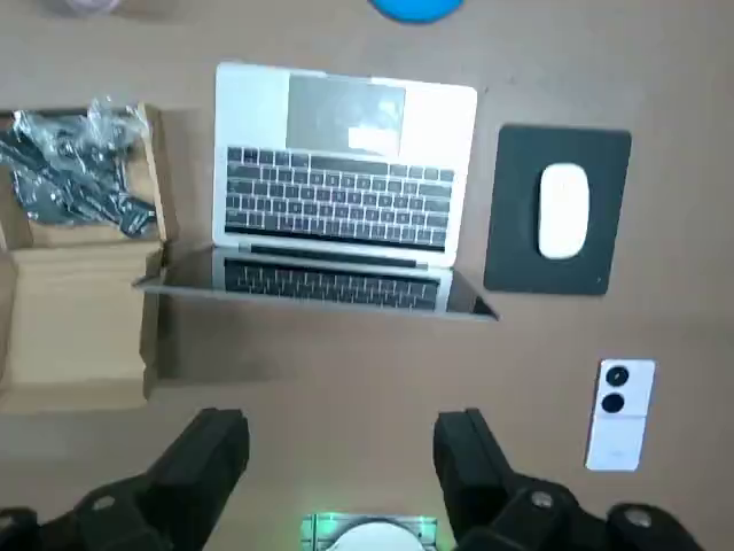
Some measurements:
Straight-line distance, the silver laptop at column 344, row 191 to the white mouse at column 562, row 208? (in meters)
Somewhere around 0.262 m.

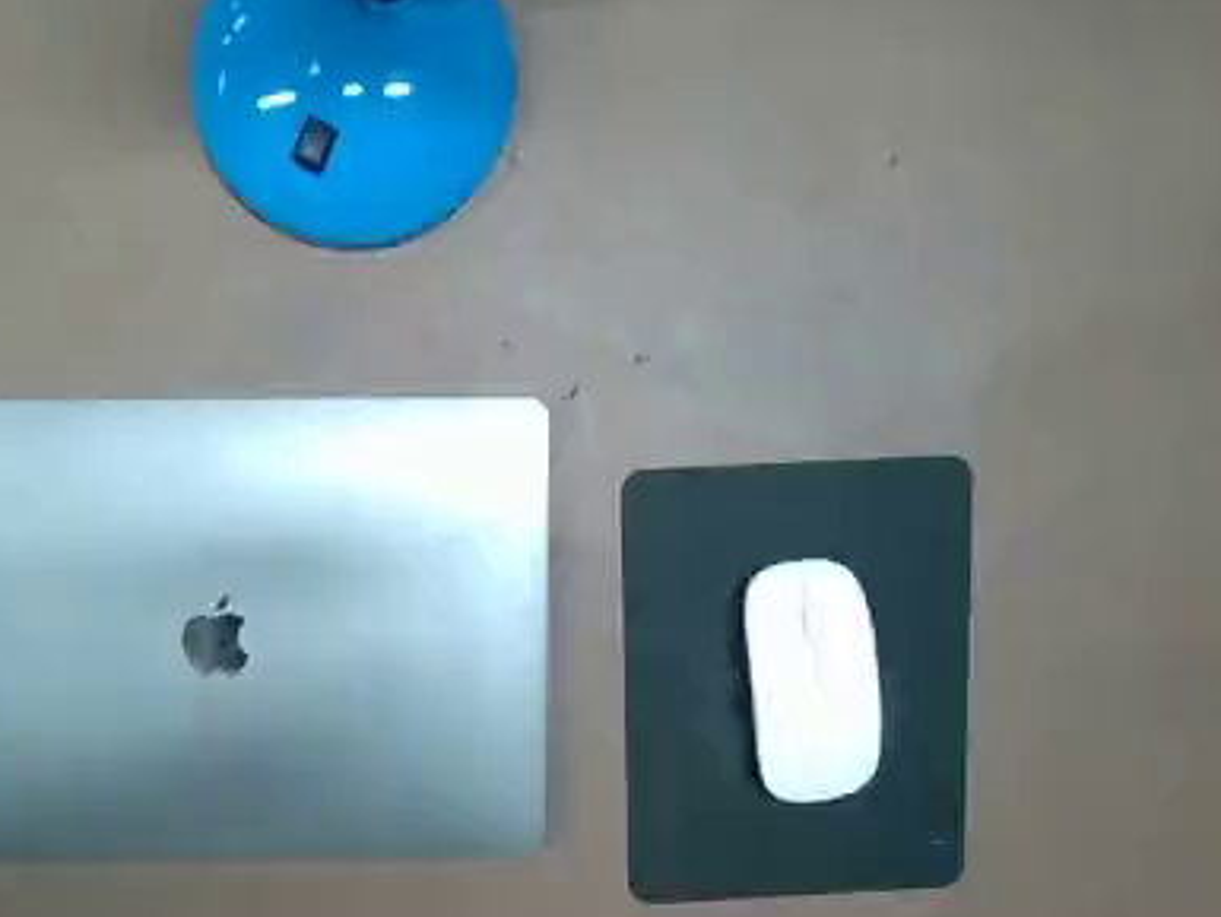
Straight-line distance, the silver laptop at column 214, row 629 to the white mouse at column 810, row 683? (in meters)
Somewhere around 0.271 m.

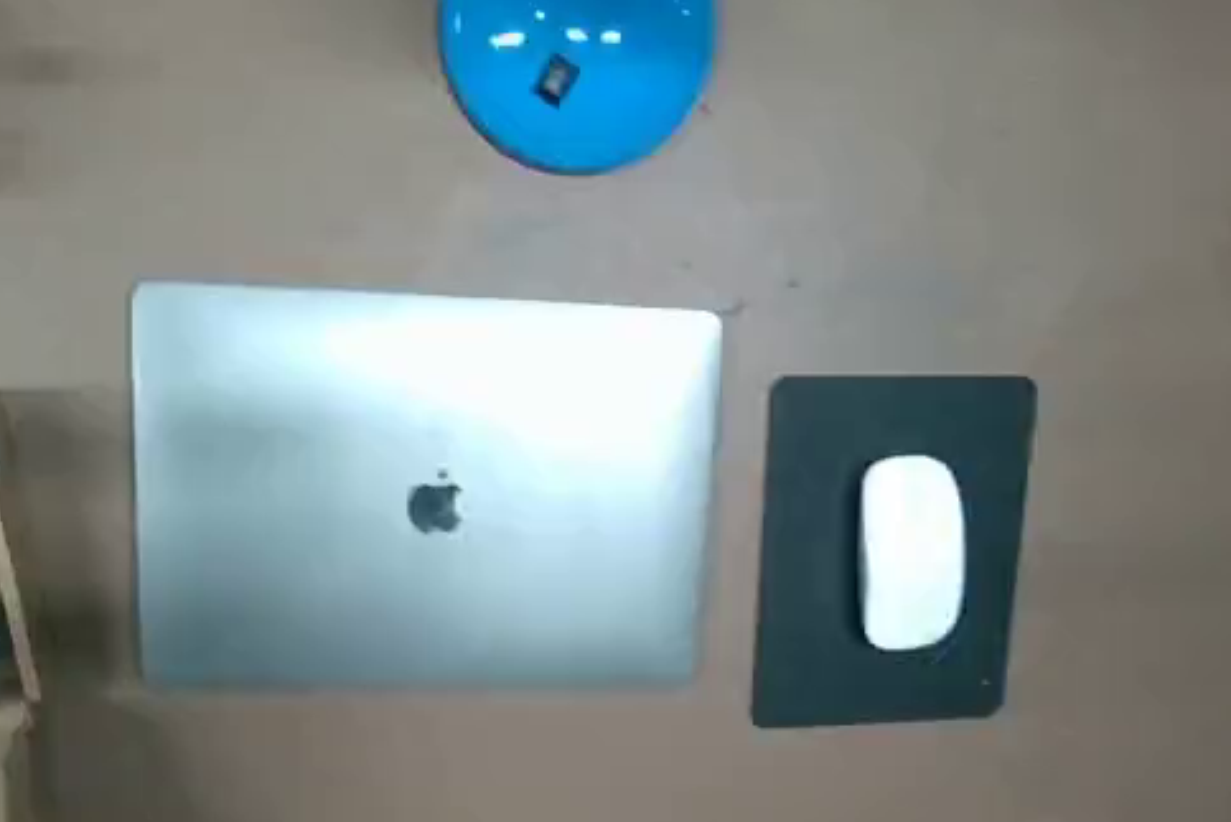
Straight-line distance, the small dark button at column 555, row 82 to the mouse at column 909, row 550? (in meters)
Somewhere around 0.312 m.

